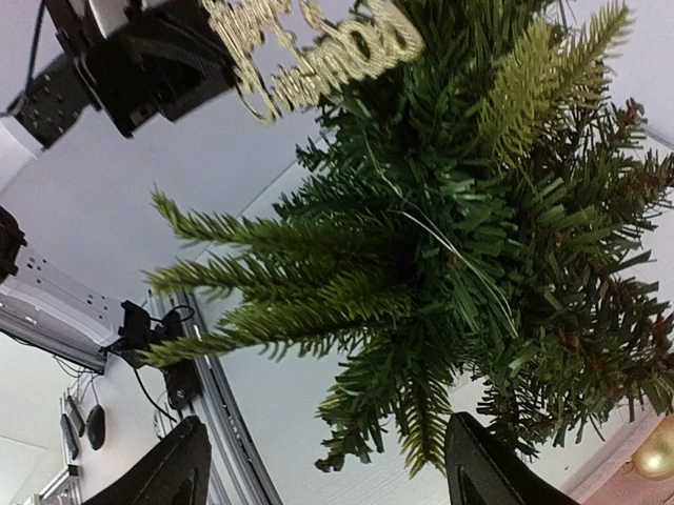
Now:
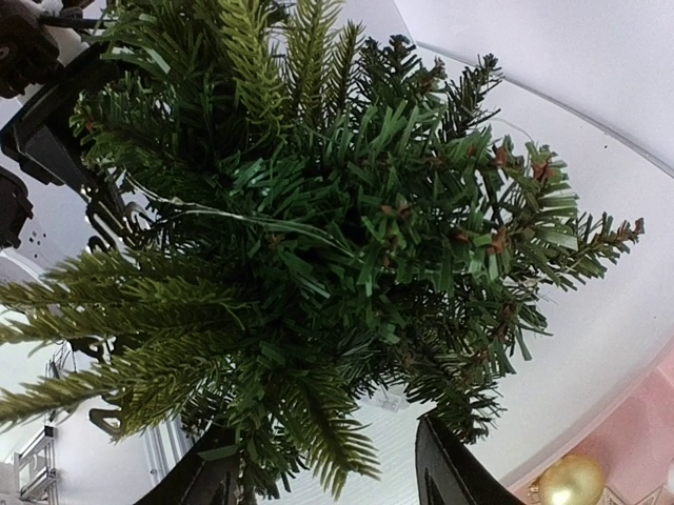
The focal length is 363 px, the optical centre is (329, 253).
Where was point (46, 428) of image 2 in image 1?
[70, 467]
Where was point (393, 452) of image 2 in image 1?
hidden
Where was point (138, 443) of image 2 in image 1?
hidden
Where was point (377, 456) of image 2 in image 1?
hidden
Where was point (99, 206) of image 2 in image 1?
moved
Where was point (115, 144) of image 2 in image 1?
moved
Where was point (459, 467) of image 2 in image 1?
on the gripper
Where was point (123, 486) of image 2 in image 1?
out of view
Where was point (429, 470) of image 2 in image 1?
on the gripper
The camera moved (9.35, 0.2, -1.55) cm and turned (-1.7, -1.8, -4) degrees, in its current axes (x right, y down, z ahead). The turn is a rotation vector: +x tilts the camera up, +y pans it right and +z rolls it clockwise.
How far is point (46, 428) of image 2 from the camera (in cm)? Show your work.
Match in image 1: (70, 467)
Lens distortion: too large to triangulate
Estimated depth ~ 65.7 cm
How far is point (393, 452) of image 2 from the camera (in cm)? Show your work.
Match in image 1: hidden, so can't triangulate
Estimated depth ~ 32.7 cm
